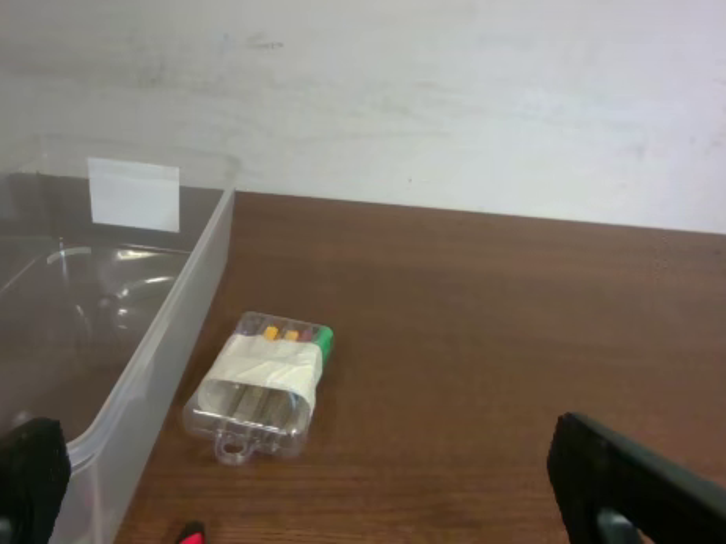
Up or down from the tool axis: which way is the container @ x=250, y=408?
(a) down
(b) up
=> (a)
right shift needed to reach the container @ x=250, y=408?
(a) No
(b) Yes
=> (a)
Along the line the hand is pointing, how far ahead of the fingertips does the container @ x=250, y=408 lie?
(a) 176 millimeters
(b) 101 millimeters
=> (a)
